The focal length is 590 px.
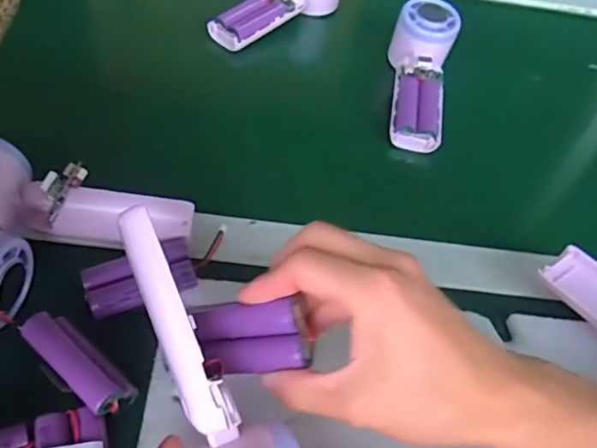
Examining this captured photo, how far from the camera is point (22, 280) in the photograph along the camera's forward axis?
1.137 ft

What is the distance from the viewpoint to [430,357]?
251mm

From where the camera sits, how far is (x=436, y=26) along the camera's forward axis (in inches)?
22.10

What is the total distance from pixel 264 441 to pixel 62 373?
122 mm

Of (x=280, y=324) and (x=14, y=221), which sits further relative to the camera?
(x=14, y=221)

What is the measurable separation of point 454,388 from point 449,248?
21.6 centimetres

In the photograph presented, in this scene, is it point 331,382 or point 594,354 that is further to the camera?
point 594,354

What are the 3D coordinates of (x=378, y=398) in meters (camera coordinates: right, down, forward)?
(0.034, 0.075, 0.257)

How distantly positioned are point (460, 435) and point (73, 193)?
0.844ft

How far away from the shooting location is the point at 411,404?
0.839 feet

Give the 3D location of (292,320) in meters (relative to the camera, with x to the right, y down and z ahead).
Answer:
(-0.003, 0.045, 0.277)

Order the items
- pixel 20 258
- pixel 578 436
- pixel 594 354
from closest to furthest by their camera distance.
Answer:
pixel 578 436
pixel 20 258
pixel 594 354

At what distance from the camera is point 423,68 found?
0.549 metres

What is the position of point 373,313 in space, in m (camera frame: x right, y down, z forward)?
(0.031, 0.037, 0.250)

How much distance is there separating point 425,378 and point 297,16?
0.464 metres

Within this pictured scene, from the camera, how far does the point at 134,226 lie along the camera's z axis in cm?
26.0

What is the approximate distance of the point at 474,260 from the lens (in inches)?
17.75

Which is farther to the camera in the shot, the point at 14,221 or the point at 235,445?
the point at 14,221

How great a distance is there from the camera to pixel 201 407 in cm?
25.2

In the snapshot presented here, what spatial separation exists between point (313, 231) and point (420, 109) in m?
0.284

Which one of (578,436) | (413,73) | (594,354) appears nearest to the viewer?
(578,436)

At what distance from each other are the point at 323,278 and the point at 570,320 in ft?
0.714

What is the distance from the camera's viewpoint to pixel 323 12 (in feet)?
2.071
